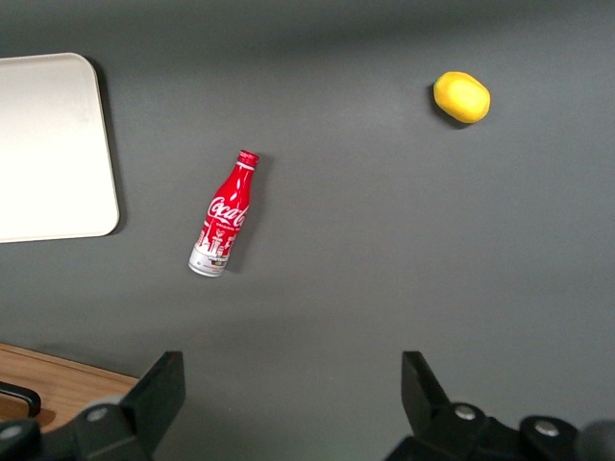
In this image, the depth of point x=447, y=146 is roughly 21 in.
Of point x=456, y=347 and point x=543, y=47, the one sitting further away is point x=456, y=347.
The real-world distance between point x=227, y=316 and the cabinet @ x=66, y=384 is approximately 10 in.
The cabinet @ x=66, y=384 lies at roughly 22 in from the camera.
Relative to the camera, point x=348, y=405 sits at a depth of 24 in.
